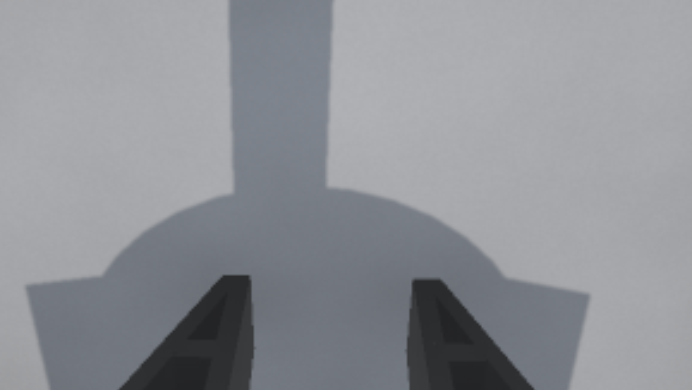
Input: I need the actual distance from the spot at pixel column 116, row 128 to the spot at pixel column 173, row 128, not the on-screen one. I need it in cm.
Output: 0.9 centimeters
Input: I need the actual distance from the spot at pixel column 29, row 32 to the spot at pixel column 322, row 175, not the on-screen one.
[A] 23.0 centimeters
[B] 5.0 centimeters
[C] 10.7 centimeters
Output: [B]
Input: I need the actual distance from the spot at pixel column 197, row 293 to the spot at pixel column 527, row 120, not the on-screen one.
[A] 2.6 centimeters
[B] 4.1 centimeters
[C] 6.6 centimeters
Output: [C]
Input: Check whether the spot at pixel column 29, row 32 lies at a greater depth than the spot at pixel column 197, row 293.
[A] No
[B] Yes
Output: [A]
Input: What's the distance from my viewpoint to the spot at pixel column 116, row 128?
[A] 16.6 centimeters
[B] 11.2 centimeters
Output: [B]
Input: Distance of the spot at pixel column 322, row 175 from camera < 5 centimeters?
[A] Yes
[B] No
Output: [B]
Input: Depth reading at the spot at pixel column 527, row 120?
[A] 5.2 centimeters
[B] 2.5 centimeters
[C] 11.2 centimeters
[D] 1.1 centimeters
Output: [C]
